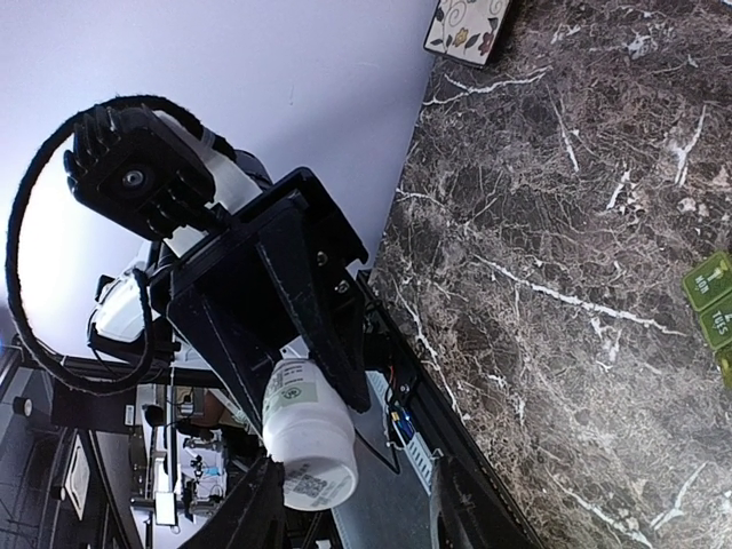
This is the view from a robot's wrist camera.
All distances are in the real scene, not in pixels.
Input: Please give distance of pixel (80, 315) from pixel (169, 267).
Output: 26.2in
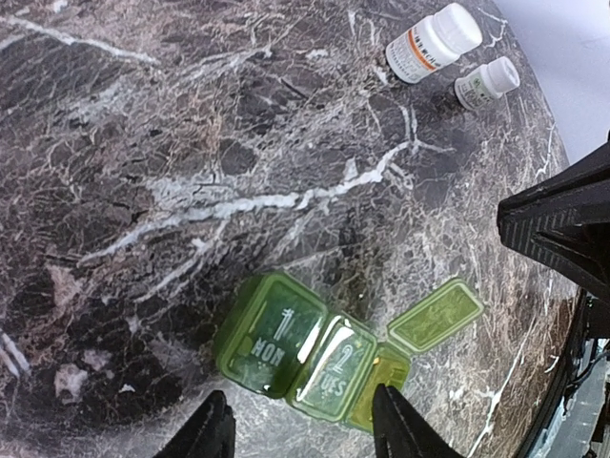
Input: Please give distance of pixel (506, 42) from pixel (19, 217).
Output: 20.4in
